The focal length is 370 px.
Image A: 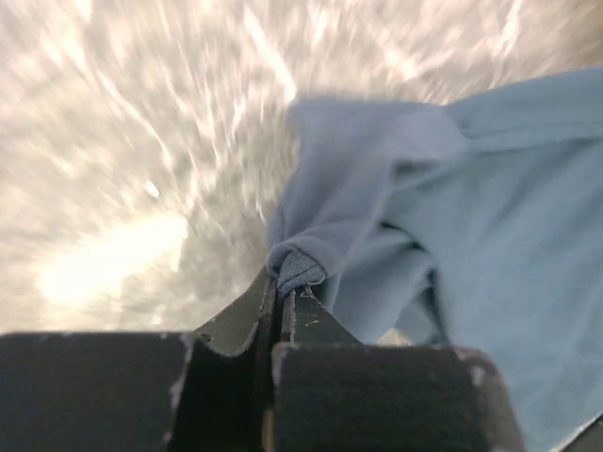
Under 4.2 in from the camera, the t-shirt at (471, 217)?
no
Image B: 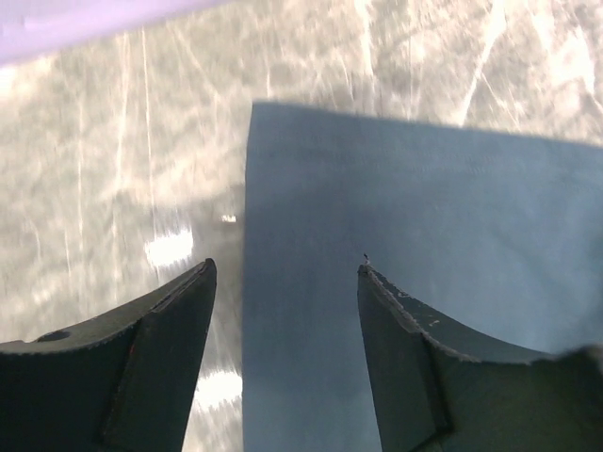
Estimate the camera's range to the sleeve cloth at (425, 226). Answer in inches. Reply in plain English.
Looks like 7.1 in.
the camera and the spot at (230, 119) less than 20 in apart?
yes
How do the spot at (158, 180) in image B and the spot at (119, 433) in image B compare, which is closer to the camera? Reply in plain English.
Should be the spot at (119, 433) in image B.
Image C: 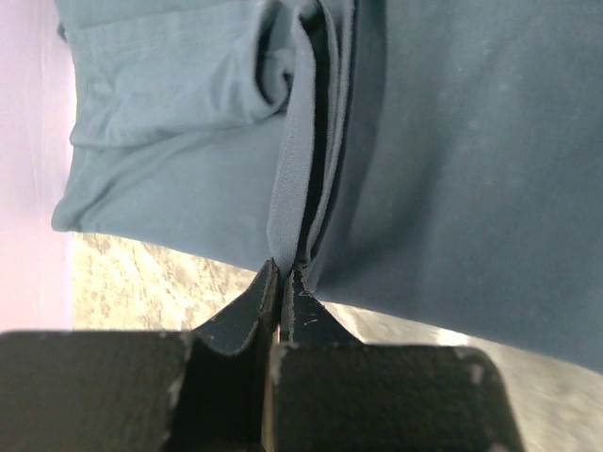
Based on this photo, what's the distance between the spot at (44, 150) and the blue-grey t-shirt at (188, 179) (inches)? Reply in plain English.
~6.5 in
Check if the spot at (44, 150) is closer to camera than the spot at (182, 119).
no
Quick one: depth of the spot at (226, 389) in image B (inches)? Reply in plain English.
7.0 in or so.
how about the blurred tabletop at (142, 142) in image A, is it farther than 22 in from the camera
no
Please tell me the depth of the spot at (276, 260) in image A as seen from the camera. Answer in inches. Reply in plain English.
It's roughly 5.4 in from the lens.
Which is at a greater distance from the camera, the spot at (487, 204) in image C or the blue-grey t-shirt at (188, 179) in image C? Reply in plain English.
Looks like the blue-grey t-shirt at (188, 179) in image C.
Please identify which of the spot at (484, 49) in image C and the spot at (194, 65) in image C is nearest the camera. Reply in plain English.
Going with the spot at (484, 49) in image C.
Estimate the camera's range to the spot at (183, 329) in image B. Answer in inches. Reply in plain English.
4.4 in.
